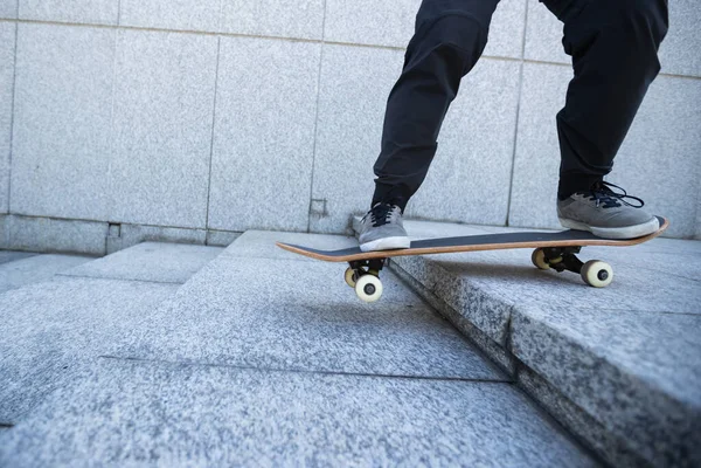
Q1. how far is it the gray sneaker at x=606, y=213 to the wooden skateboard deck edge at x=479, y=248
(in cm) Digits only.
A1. 26.2

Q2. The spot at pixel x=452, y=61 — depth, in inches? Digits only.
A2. 35.6

